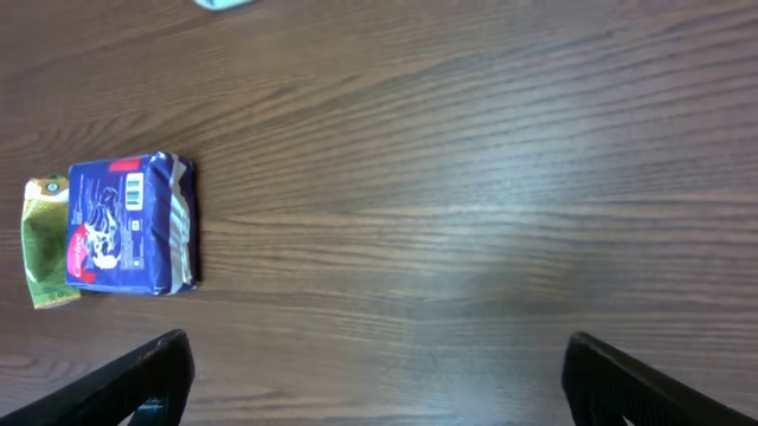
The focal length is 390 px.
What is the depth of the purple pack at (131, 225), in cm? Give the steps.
Actual size ≈ 12.6 cm
Edges: (131, 157), (131, 292)
Size in pixels = 292 - 157 = 135 px
Depth = focal length · actual size / size in pixels = 390 · 12.6 / 135 = 36.4 cm
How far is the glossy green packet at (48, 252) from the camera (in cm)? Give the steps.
Actual size ≈ 13.2 cm
Edges: (41, 179), (54, 306)
Size in pixels = √((54 - 41)² + (306 - 179)²) = 128 px
Depth = focal length · actual size / size in pixels = 390 · 13.2 / 128 = 40.2 cm
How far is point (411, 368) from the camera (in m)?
0.314
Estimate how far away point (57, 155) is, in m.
0.472
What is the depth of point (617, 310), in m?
0.266
